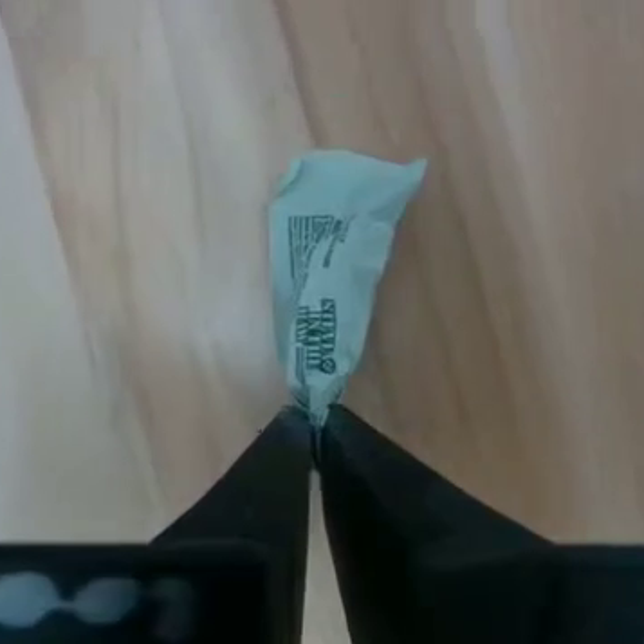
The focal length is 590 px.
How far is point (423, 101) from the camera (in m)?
0.104
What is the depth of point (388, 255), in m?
0.105
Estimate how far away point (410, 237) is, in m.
0.105
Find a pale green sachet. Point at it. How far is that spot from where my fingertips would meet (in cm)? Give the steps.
Where the fingertips would meet: at (319, 432), depth ≈ 11.0 cm
Pale green sachet: at (347, 190), depth ≈ 10.3 cm
Forward = object depth − fingertip depth = 10.3 − 11.0 = -0.7 cm
Right of the fingertips ≈ 0.4 cm
Down from the fingertips ≈ -4.4 cm
Total distance = √(forward² + right² + down²) = √((-0.7)² + 0.4² + (-4.4)²) = 4.5 cm
